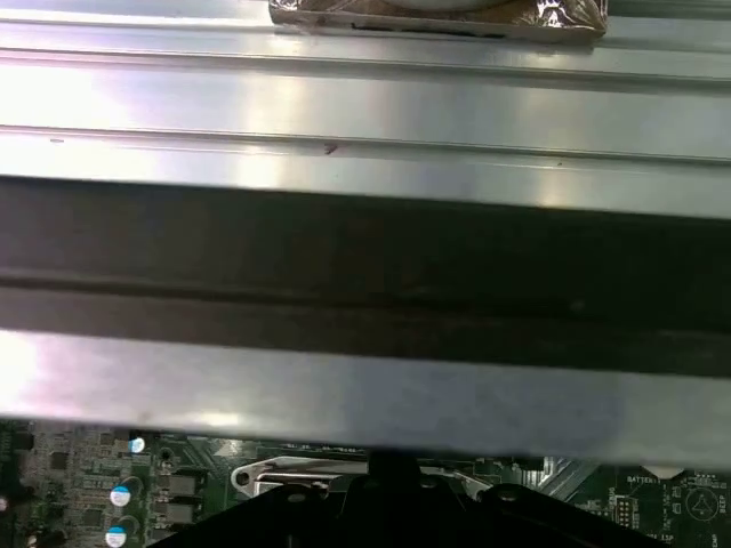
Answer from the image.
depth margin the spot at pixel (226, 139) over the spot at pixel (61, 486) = 3.9 cm
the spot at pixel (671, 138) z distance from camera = 21.4 cm
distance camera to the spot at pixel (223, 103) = 22.1 cm
